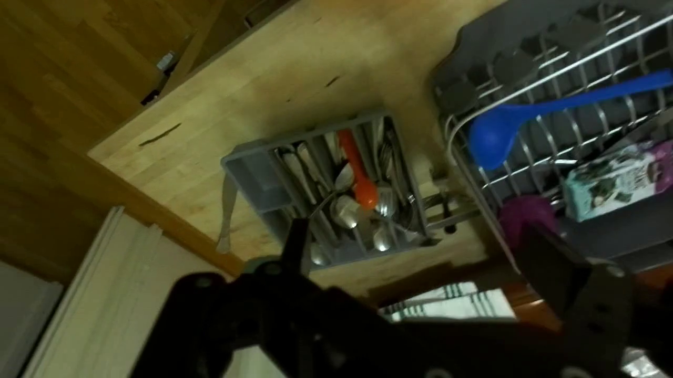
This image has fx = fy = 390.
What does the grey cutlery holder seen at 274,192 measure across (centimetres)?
25.3 cm
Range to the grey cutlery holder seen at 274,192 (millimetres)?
631 mm
